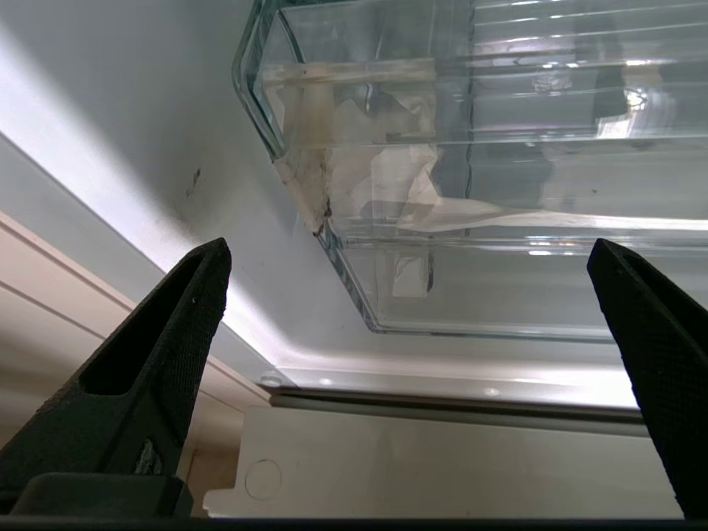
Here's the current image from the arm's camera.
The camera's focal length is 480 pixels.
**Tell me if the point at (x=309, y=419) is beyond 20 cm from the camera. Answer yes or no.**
yes

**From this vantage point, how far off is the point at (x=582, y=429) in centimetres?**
roughly 24.2 cm

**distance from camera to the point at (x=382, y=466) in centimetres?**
roughly 25.1 cm

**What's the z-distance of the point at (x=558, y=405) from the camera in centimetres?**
roughly 24.6 cm

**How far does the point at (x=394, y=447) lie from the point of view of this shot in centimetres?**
roughly 25.5 cm

